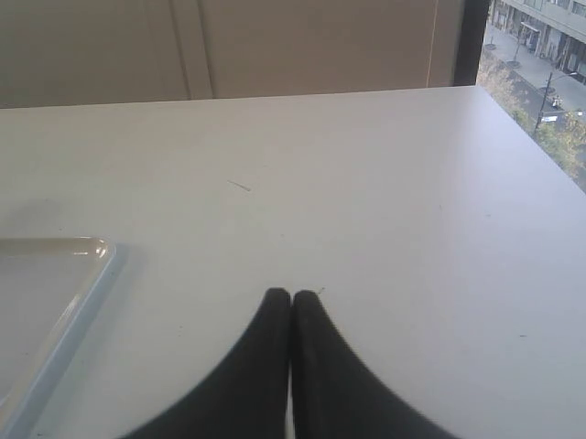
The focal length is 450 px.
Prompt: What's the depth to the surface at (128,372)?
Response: About 28.6 cm from the camera.

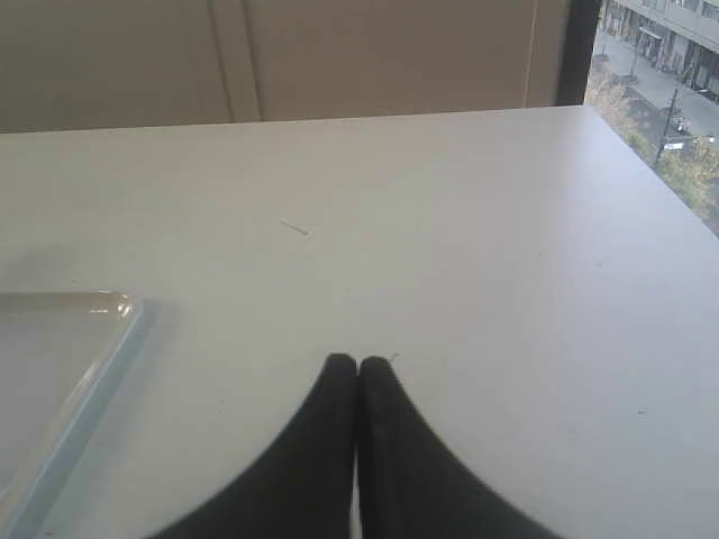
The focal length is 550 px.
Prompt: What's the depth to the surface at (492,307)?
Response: About 36.1 cm from the camera.

